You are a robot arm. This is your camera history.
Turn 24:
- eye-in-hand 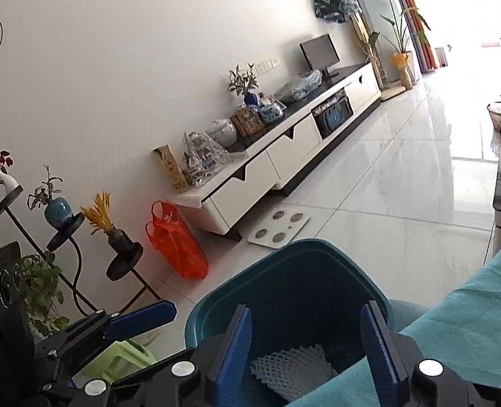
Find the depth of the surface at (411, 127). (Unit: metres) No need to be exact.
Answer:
Roughly 1.9 metres.
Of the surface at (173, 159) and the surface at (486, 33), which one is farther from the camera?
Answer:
The surface at (486, 33).
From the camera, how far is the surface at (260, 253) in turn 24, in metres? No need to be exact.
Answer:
Roughly 1.5 metres.
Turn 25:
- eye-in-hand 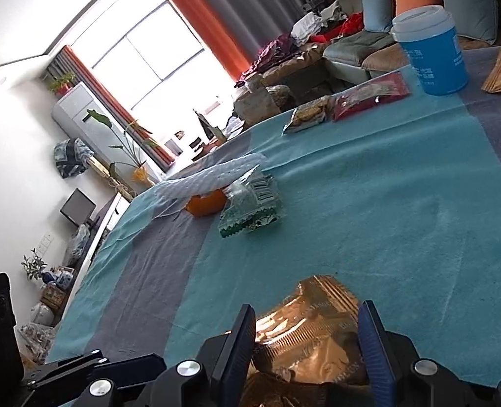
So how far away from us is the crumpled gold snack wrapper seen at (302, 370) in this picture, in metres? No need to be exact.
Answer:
Roughly 0.1 metres.
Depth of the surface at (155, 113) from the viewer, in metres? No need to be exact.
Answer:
Roughly 4.0 metres.
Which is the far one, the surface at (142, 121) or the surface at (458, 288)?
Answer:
The surface at (142, 121).
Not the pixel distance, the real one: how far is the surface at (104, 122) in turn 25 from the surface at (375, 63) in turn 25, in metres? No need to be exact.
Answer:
Roughly 2.9 metres.
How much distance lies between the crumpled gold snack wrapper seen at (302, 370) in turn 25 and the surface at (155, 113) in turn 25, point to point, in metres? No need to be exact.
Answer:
Roughly 4.3 metres.
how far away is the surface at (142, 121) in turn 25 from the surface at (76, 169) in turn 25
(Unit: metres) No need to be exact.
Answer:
Roughly 1.1 metres.
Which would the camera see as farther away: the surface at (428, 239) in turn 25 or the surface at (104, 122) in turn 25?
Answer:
The surface at (104, 122) in turn 25.
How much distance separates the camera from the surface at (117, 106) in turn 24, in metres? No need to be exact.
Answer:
Roughly 1.5 metres.
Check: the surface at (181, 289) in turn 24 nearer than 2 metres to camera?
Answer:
Yes.
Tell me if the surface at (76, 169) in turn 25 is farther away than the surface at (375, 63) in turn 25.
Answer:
Yes.
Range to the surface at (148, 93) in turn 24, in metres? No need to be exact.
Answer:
Roughly 1.6 metres.
